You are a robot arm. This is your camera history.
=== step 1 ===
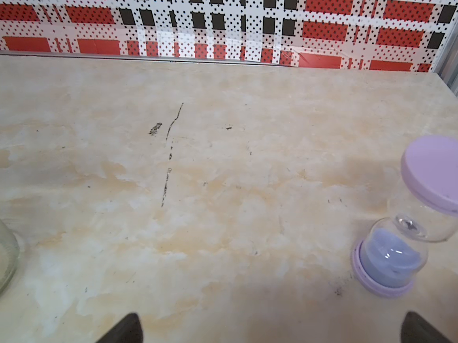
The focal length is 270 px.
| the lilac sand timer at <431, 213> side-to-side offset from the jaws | 3.2 inches to the right |
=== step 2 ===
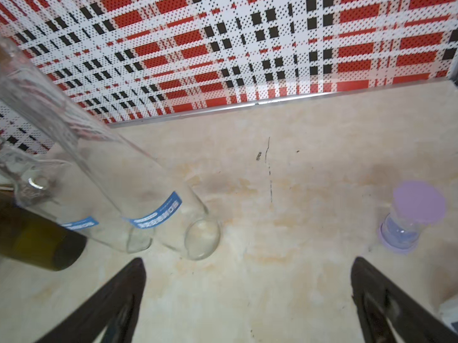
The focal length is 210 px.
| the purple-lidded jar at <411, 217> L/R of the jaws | right |
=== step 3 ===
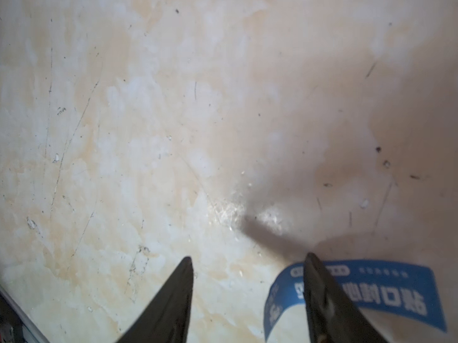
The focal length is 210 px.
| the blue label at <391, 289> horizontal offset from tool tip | 2.3 inches to the right |
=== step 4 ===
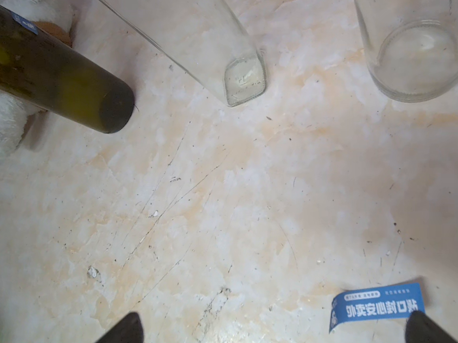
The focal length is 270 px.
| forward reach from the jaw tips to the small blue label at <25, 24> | 9.8 inches |
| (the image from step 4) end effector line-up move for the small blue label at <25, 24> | 10.0 inches to the left and 3.9 inches up |
